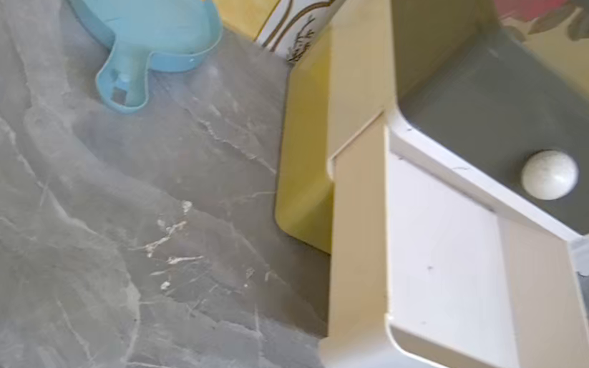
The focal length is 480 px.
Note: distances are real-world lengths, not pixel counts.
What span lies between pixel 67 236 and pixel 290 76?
305mm

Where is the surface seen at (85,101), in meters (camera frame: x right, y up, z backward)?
(-0.163, 0.059, -0.366)

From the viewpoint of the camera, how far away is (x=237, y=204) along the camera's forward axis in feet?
1.336

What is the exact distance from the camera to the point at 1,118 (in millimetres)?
316

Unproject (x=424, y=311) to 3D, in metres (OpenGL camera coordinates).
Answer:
(0.093, -0.089, -0.358)

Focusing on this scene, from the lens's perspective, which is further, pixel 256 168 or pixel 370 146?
pixel 256 168

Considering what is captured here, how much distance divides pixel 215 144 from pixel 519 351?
0.966 feet

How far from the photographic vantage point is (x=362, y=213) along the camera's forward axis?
31.9 centimetres

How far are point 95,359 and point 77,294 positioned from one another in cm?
4.1

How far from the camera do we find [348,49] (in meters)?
0.433

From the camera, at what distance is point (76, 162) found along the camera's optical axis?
0.335 meters

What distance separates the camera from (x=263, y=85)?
0.509 metres

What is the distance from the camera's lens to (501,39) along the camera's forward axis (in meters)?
0.285

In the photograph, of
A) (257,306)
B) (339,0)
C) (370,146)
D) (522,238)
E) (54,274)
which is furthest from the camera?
(339,0)

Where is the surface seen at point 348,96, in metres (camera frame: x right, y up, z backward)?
(0.039, 0.061, -0.398)

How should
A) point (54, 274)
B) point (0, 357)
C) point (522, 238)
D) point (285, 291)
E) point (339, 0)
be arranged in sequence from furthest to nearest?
point (339, 0)
point (522, 238)
point (285, 291)
point (54, 274)
point (0, 357)

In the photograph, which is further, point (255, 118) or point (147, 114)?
point (255, 118)

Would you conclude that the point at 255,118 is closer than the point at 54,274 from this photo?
No

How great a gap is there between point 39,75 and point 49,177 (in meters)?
0.084

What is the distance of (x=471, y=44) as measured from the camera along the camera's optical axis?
29.5 centimetres

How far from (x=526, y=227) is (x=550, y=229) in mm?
55

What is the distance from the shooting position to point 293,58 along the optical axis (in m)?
0.584

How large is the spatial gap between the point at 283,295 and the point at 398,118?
155 millimetres
